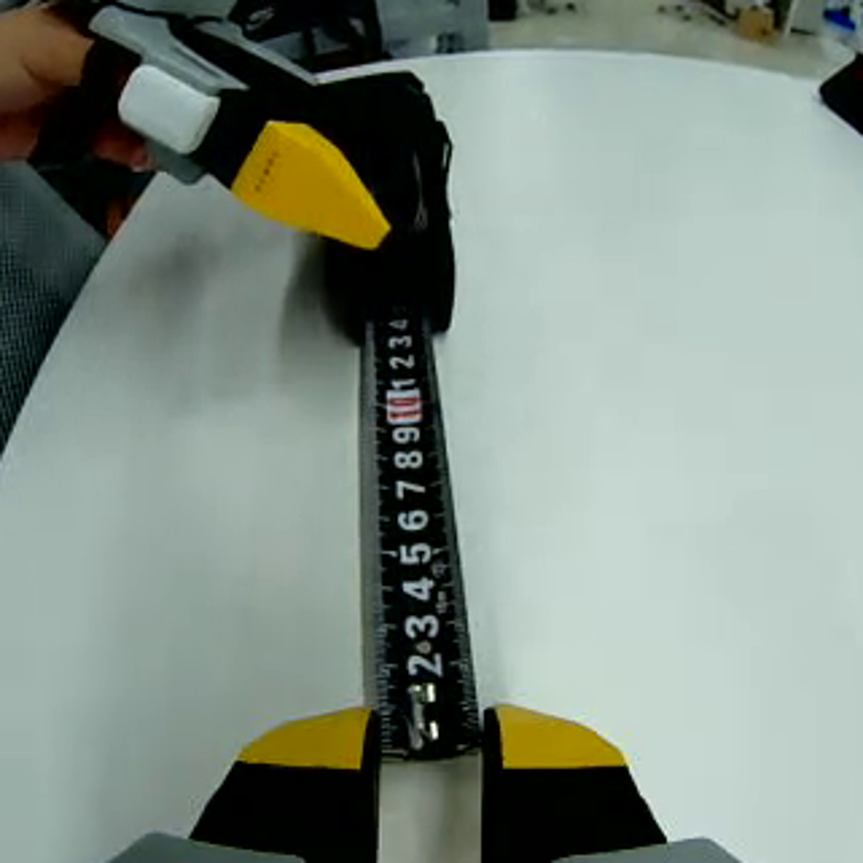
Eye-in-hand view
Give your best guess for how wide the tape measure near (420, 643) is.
2.2 cm
